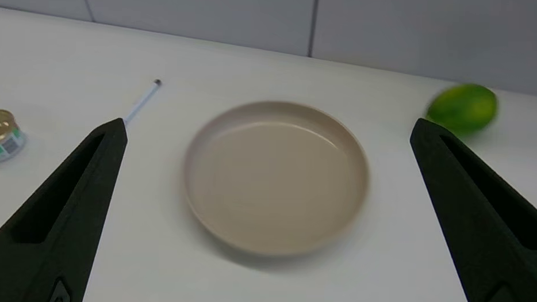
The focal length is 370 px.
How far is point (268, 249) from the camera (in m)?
0.373
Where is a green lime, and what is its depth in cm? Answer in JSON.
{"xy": [463, 109], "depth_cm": 42.0}
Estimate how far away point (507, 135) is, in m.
0.465
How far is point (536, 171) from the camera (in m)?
0.426
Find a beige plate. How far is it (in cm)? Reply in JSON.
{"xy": [276, 165], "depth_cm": 44.8}
